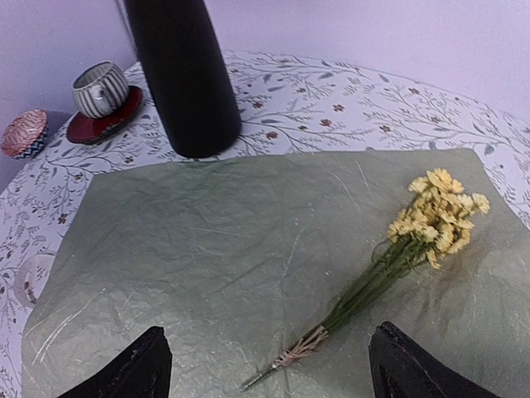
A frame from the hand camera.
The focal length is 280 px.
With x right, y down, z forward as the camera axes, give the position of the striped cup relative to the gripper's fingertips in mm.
-264, -229, 281

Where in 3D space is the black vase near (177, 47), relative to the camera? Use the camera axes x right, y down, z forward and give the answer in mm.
-84, -141, 231

